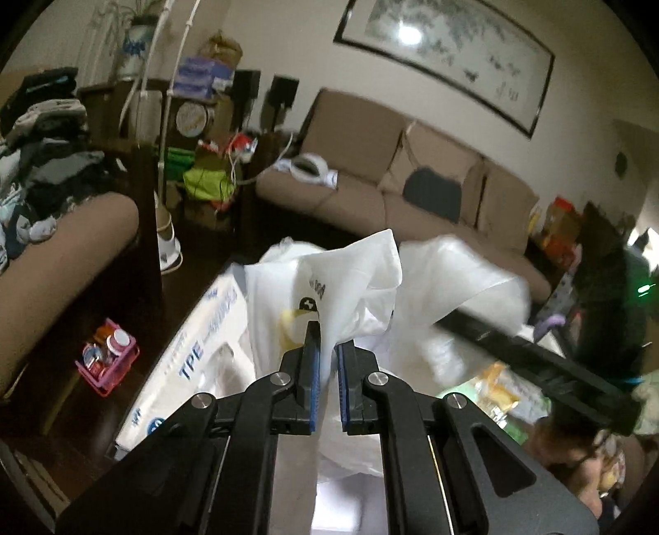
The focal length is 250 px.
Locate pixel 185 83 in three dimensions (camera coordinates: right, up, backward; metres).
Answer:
(-0.929, 1.192, -1.153)

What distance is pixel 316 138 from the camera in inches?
58.28

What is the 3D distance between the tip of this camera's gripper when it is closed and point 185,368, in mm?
183

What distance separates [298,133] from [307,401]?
64.89 inches

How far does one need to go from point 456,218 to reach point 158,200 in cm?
164.5

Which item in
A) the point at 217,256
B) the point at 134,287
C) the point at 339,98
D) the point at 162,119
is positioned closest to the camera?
the point at 134,287

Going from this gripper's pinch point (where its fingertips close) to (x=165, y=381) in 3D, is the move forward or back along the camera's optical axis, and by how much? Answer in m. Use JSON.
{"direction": "forward", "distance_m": 0.057}

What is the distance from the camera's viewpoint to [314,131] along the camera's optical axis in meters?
1.47

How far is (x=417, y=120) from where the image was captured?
55.49 inches

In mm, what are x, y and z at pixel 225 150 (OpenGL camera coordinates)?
(-551, 628, -1204)

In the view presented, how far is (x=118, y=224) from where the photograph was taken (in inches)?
20.63

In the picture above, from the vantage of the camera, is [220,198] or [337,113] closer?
[220,198]

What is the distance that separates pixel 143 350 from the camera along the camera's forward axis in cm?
65.7

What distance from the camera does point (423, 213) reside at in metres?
1.34

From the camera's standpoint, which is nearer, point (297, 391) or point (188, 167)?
point (297, 391)

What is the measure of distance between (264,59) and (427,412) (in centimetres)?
206.6

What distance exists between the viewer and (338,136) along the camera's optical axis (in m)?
1.46

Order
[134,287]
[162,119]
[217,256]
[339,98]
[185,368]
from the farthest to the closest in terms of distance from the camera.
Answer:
[339,98] > [217,256] > [162,119] > [134,287] > [185,368]

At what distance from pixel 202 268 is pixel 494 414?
46.76 inches

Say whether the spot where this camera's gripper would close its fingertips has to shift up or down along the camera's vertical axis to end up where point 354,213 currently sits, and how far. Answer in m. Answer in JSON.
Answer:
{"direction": "up", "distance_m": 0.260}

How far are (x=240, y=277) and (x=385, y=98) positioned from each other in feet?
5.54

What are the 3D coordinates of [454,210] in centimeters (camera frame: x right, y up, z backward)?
(79.4, 34.1, -142.2)

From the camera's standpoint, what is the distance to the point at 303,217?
1135 millimetres

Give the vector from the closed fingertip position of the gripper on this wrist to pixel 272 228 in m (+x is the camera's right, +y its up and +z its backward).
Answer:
(-0.264, 0.216, -1.078)

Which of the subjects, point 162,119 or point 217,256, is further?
point 217,256

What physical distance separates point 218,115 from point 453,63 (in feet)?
5.59

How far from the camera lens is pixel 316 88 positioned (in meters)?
1.47
